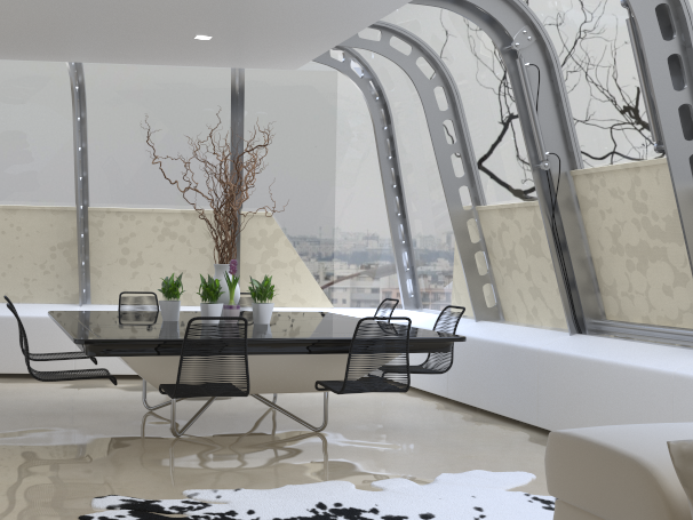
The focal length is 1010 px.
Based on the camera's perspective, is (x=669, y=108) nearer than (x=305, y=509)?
No

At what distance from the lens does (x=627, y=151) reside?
6.77m

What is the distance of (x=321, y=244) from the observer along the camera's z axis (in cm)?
1063

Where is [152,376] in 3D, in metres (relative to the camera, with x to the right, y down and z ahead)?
(-1.23, 0.74, 6.44)

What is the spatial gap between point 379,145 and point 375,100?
18.3 inches

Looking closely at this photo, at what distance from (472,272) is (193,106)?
332cm

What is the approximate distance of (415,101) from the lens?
9.57 meters

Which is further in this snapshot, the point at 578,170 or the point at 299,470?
the point at 578,170

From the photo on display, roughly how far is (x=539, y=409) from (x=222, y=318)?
2.84m

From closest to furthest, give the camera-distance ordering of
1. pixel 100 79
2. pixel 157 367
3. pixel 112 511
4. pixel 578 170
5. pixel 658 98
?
pixel 112 511 < pixel 658 98 < pixel 157 367 < pixel 578 170 < pixel 100 79

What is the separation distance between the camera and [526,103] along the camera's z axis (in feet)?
23.7

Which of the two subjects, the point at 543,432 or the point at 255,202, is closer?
the point at 543,432

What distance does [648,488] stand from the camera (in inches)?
82.4

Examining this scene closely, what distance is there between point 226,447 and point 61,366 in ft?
13.0

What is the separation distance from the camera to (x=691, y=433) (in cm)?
239

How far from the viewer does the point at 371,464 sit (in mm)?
6166

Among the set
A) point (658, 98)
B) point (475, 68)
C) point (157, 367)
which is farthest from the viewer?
point (475, 68)

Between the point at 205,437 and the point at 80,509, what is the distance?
2074mm

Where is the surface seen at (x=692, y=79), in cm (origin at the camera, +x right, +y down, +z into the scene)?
(202, -106, 596)

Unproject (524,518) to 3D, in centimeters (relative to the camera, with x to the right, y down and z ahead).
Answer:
(86, 125, 490)

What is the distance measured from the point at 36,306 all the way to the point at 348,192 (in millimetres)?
3374

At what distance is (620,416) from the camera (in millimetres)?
6438

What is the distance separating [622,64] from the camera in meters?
6.57
